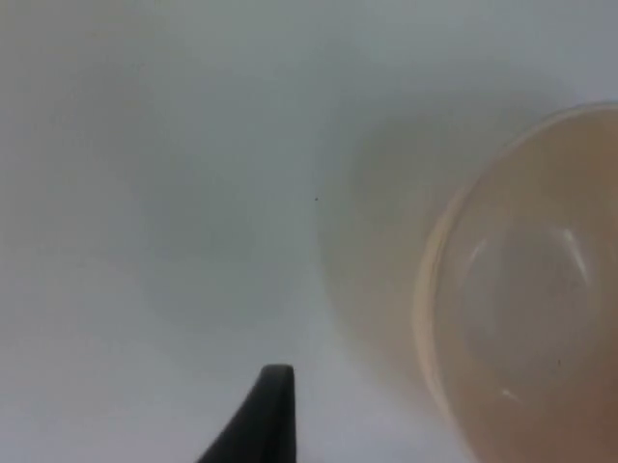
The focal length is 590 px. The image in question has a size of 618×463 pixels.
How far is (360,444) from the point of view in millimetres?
237

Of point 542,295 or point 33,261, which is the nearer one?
point 33,261

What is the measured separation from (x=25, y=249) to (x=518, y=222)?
0.20m

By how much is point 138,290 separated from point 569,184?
0.18 m

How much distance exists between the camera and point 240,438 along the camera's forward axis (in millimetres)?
88

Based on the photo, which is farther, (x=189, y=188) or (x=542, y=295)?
(x=542, y=295)

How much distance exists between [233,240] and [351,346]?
64mm

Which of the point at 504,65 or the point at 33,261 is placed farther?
the point at 504,65

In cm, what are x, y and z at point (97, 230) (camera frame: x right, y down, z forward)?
(-8.0, -0.4, 22.2)

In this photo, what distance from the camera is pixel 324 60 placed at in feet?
0.80

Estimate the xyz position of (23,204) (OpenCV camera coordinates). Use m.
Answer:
(-0.105, -0.014, 0.217)

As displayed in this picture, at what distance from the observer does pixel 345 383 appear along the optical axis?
0.778 feet

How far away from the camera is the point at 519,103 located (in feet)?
0.85

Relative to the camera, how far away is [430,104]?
25.1 centimetres

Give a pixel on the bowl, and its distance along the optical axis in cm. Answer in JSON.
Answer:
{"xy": [521, 288], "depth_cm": 25.4}

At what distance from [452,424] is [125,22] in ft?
0.67

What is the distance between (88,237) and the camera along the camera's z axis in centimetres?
22.1

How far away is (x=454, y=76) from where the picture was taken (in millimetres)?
254
